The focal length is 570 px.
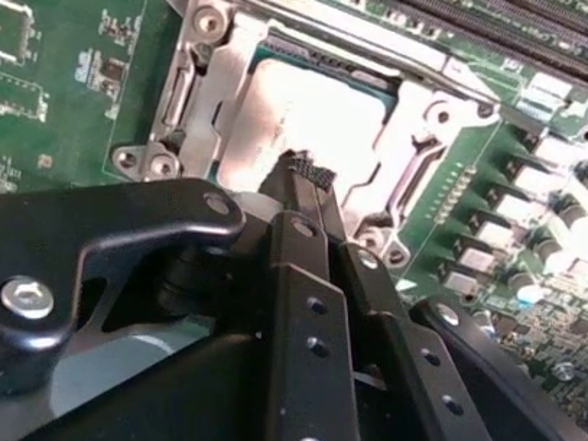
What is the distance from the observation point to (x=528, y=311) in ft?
0.680

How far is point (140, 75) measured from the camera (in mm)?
166

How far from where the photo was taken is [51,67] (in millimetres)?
165

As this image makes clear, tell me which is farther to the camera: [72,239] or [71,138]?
[71,138]

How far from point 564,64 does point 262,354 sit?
12.4 cm

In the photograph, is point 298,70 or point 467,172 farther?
point 467,172

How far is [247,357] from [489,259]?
124 millimetres

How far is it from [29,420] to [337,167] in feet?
0.395

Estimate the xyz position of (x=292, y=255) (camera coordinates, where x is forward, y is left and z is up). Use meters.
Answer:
(0.108, 0.000, -0.007)

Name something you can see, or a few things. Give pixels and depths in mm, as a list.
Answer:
- cpu cover (201,100): 162 mm

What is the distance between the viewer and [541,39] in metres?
0.158

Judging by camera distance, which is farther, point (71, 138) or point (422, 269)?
point (422, 269)

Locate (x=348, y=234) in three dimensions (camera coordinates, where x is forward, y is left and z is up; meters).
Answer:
(0.185, -0.017, -0.005)

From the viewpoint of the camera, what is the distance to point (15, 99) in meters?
0.170

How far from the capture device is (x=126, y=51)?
16.2cm

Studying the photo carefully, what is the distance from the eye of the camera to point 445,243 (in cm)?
19.3

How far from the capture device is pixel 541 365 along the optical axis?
0.221 meters

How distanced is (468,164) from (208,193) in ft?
0.310
